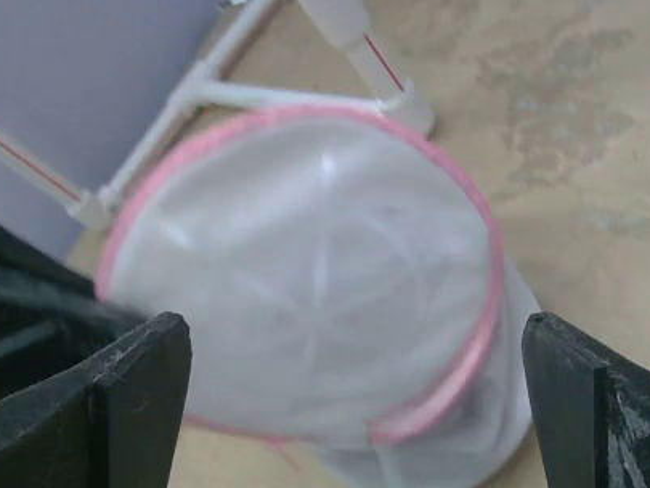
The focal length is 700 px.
Query: When you look at this picture and think about how far things are from the camera, which would you say is nearer, point (x=125, y=39) or point (x=498, y=291)?
Result: Point (x=498, y=291).
Query: I want to know how far point (x=82, y=429) is from point (x=125, y=39).
Result: 0.904 m.
Query: Is point (x=82, y=429) more in the foreground than point (x=458, y=431)? (yes/no)
Result: Yes.
Query: From the camera, how far is point (x=403, y=175)?
Result: 0.262 m.
